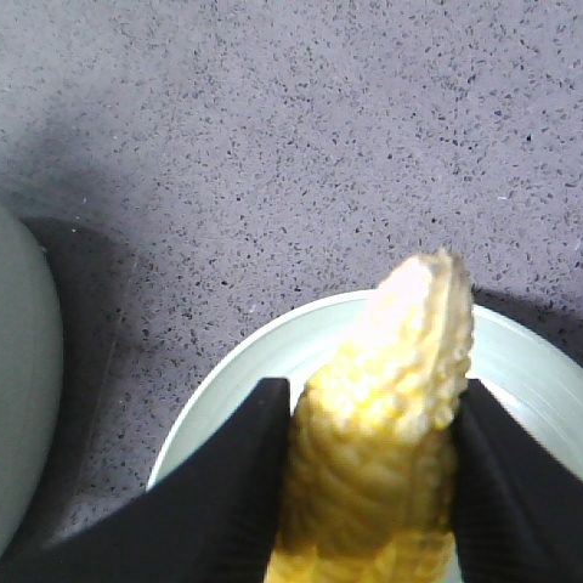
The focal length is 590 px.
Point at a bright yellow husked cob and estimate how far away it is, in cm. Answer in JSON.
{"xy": [371, 462], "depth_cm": 10.1}
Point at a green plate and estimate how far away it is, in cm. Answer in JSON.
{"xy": [547, 391], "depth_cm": 18.3}
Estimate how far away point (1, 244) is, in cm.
27.8
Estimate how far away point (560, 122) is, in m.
0.23
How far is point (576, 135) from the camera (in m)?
0.23
